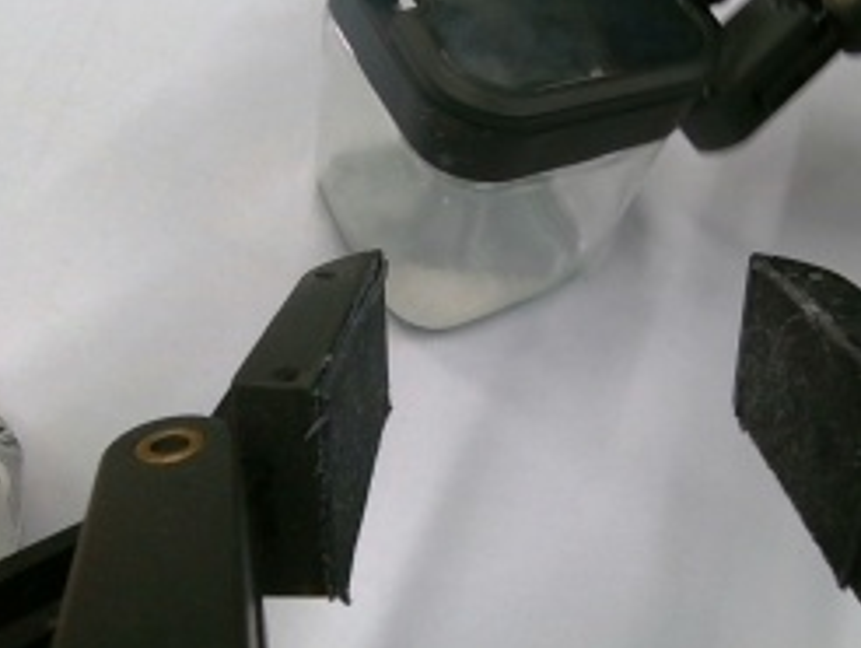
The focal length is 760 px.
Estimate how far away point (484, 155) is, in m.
0.153
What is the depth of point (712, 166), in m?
0.278
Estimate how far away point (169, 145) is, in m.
0.225
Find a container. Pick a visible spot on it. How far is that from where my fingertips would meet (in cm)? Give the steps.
Where the fingertips would meet: pixel (557, 314), depth ≈ 11.2 cm
Container: pixel (523, 33), depth ≈ 15.6 cm
Forward = object depth − fingertip depth = 15.6 − 11.2 = 4.4 cm
Right of the fingertips ≈ -0.3 cm
Down from the fingertips ≈ -5.7 cm
Straight-line distance = √(forward² + right² + down²) = √(4.4² + (-0.3)² + (-5.7)²) = 7.2 cm
